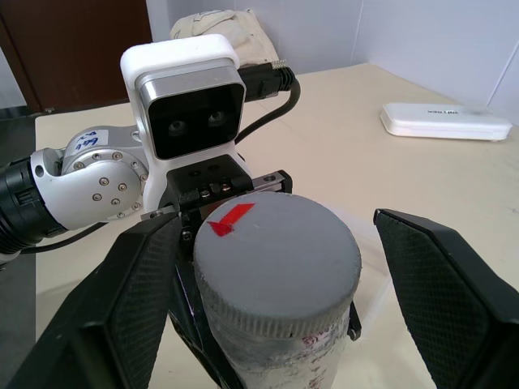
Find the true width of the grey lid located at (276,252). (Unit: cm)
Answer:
4.5 centimeters
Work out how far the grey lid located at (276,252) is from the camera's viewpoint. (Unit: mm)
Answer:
85 millimeters
